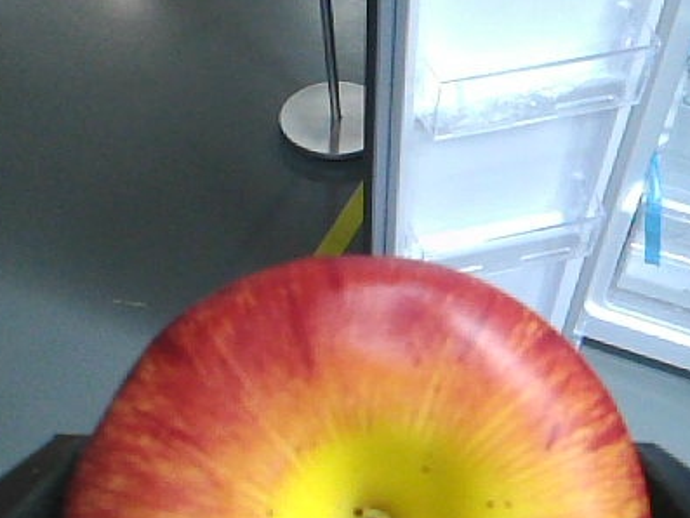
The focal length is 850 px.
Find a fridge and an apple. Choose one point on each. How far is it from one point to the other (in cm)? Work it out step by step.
Fridge: pixel (647, 119), depth ≈ 116.0 cm
Apple: pixel (357, 501), depth ≈ 9.7 cm
Offset in the image plane ≈ 46.2 cm
Depth offset = 116.0 - 9.7 = 106.3 cm
Straight-line distance = √(offset in the image plane² + depth offset²) = √(46.2² + 106.3²) = 115.9 cm
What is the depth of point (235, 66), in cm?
223.3
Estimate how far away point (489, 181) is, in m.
1.16
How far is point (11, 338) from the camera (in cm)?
165.1
